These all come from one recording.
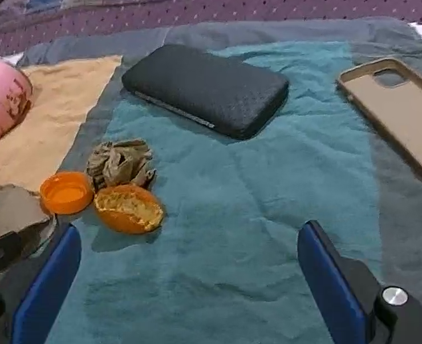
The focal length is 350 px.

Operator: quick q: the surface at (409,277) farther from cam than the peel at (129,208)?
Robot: no
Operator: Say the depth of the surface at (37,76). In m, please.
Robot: 0.395
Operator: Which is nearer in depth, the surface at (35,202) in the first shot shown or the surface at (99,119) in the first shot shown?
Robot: surface at (35,202) in the first shot shown
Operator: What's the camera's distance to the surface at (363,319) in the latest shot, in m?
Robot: 0.074
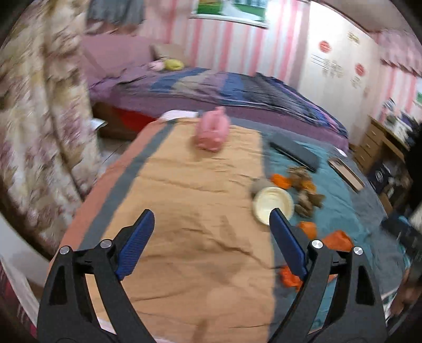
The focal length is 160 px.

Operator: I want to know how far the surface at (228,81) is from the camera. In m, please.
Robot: 1.221
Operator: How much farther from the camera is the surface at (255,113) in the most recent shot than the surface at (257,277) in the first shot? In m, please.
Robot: 0.699
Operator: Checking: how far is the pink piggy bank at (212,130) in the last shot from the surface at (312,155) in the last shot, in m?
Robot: 0.288
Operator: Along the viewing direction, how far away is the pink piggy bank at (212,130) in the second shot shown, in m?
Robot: 0.326
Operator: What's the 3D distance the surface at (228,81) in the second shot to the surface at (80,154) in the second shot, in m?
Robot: 1.229
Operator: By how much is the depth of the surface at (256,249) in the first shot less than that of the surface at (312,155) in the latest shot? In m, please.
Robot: 0.192
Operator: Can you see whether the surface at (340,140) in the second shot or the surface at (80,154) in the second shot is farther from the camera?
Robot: surface at (340,140) in the second shot
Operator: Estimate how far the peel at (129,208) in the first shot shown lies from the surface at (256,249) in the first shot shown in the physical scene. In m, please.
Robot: 0.080
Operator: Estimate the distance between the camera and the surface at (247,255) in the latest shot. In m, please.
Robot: 0.179
